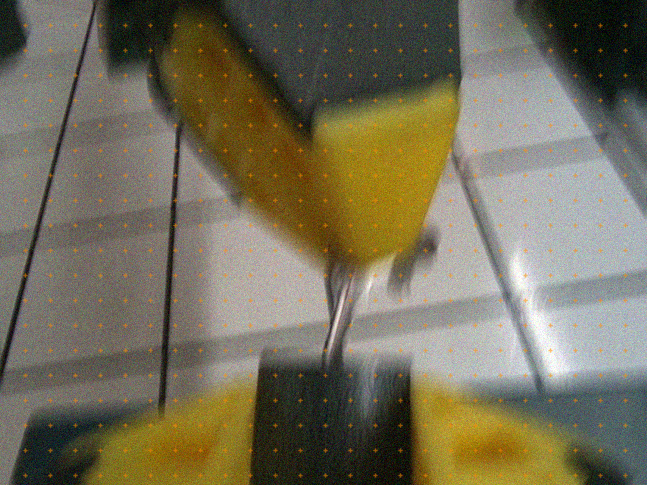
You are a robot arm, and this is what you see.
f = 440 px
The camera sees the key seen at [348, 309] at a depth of 10.0 centimetres.
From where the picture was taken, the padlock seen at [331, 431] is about 8.4 centimetres away.
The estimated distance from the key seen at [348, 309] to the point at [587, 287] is 20.6 centimetres.
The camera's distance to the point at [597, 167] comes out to 28.8 centimetres.
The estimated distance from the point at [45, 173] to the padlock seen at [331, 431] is 34.5 centimetres.
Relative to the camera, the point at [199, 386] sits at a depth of 23.9 centimetres.
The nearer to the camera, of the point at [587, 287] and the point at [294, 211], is the point at [294, 211].
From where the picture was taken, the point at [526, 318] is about 24.1 centimetres away.
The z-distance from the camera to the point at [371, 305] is 25.4 centimetres.
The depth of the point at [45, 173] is 33.6 centimetres.
